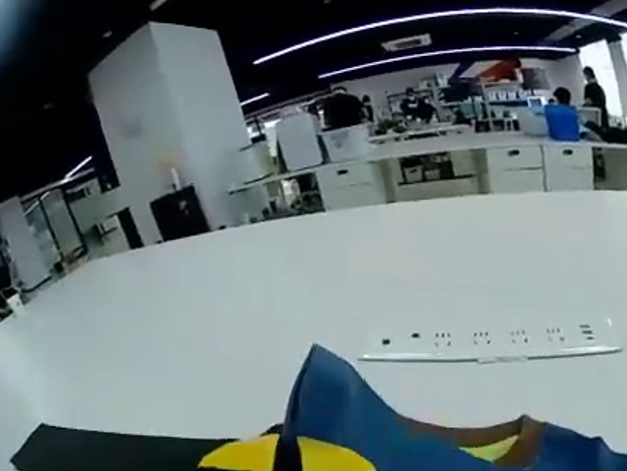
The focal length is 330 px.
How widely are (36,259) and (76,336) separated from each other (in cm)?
573.2

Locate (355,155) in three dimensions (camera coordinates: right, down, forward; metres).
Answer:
(0.294, -0.558, 2.223)

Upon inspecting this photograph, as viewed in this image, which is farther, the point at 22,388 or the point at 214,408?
the point at 22,388

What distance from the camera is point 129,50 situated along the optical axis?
2.242 m

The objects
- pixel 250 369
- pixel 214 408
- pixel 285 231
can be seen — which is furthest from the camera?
pixel 285 231

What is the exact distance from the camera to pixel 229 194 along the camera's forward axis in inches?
103.97

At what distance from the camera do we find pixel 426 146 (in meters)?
2.340

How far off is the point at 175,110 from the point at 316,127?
1.134 m

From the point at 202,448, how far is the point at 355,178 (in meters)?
2.062

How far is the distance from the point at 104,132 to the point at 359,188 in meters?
2.463

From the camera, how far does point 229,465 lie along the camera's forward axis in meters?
0.070

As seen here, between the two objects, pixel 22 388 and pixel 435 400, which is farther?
pixel 22 388

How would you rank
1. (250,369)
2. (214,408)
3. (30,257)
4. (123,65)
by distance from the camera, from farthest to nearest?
(30,257) → (123,65) → (250,369) → (214,408)

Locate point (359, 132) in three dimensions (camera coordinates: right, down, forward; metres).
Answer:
(0.335, -0.735, 2.231)

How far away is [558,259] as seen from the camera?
397 millimetres

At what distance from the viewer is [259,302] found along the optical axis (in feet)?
1.661

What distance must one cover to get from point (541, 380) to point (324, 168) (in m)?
2.082

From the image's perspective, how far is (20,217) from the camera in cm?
410.7

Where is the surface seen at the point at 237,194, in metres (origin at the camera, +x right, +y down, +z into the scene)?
(-0.659, -0.370, 2.817)

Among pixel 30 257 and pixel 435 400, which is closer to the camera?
pixel 435 400

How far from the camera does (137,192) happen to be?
2720 mm

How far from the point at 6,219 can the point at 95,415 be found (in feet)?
20.322

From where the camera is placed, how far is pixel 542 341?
10.34 inches
